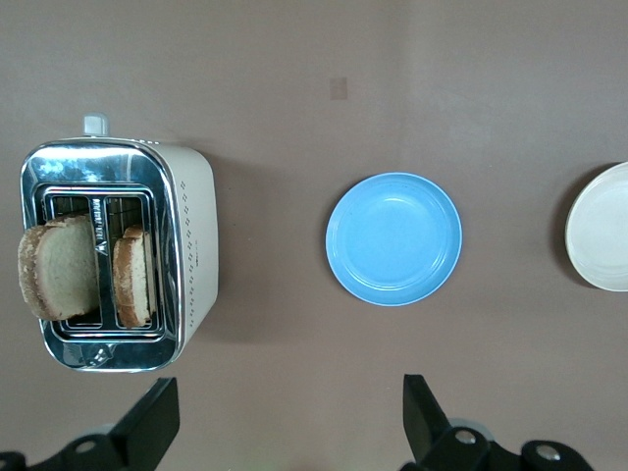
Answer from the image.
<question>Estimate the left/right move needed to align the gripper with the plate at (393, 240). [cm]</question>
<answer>12.4 centimeters right</answer>
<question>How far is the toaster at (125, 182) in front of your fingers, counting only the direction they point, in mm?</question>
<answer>213 millimeters</answer>
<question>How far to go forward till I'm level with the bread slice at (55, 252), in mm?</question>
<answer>195 millimeters</answer>
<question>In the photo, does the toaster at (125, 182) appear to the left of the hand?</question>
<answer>yes</answer>
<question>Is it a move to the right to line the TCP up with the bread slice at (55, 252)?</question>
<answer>no</answer>
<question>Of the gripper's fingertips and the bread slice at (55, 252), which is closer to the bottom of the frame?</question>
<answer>the gripper's fingertips</answer>
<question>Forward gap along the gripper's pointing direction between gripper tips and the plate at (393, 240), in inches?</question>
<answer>16.0 inches</answer>
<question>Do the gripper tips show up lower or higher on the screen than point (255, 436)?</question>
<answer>higher</answer>
